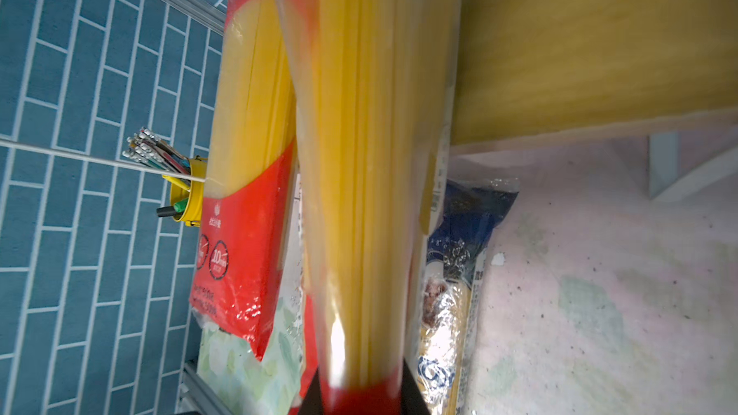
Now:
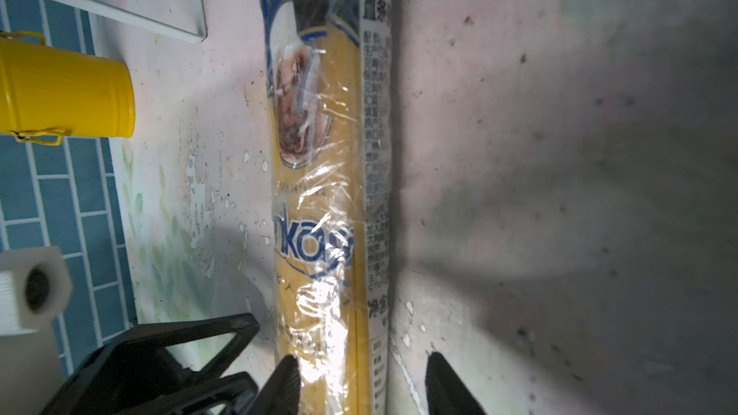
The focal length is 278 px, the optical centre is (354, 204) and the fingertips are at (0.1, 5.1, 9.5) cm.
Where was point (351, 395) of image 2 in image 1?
out of view
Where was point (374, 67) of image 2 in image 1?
[475, 299]
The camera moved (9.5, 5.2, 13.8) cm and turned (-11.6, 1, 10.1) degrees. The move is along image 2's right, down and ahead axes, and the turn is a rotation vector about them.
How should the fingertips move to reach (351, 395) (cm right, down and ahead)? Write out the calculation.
Match in image 1: out of view, so can't triangulate
Depth ~ 11.4 cm
Right of the camera ~ -0.1 cm
Down from the camera ~ 7.3 cm
Offset = (right, down, depth) - fingertips = (-0.1, 7.3, 11.4) - (0.1, 5.1, 9.5) = (-0.2, 2.2, 1.9) cm
Between the fingers? no
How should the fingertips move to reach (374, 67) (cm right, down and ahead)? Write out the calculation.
Match in image 1: (475, 299)
Lens distortion: small, but non-square pixels can throw off triangulation
Depth ~ 9.8 cm
Right of the camera ~ 0.7 cm
Down from the camera ~ -4.5 cm
Offset = (right, down, depth) - fingertips = (0.7, -4.5, 9.8) - (0.1, 5.1, 9.5) = (0.6, -9.6, 0.3) cm
Between the fingers? no
